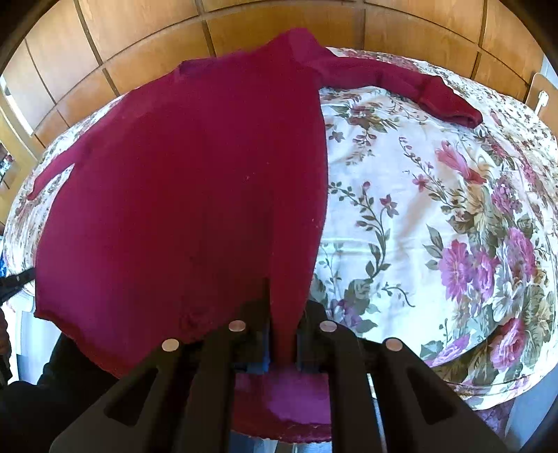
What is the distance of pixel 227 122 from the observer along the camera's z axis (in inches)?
6.47

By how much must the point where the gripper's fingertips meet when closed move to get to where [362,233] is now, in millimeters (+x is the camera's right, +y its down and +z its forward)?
(55, -36, 6)

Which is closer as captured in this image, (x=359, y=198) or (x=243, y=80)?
(x=359, y=198)

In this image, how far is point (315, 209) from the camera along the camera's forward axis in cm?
10.3

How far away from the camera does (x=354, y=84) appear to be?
0.24 m

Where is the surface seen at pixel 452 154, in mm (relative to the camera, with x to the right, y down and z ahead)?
(189, -86, 164)

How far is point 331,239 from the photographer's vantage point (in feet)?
0.45

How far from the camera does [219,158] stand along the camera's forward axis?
0.479ft

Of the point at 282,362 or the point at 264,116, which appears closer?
the point at 282,362

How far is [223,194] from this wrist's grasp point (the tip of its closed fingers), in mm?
71

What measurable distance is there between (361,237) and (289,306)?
3.01 inches

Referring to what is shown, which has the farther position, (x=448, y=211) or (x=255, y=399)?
(x=448, y=211)

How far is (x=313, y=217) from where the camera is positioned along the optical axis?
3.97 inches

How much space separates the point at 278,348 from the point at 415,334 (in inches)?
3.70

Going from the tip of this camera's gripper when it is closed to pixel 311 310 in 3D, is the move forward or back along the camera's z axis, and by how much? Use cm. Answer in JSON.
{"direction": "back", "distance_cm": 4.5}

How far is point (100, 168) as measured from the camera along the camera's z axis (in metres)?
0.18

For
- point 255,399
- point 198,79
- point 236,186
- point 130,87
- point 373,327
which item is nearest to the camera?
point 255,399

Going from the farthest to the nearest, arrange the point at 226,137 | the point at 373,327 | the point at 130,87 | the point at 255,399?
the point at 130,87 > the point at 226,137 > the point at 373,327 > the point at 255,399

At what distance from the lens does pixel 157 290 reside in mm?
111

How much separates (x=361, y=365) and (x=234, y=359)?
40 millimetres

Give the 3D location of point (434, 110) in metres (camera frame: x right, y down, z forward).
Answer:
(0.210, -0.165, 0.197)

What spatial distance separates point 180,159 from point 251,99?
0.09 metres

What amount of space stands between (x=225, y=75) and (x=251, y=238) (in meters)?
0.24

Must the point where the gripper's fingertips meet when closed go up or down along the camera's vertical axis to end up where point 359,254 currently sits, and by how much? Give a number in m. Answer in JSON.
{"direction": "up", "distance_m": 0.023}

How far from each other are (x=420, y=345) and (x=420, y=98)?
0.30 meters

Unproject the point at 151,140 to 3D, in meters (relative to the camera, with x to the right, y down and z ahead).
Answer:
(-0.132, -0.095, 0.178)

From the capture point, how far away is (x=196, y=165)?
14.8 centimetres
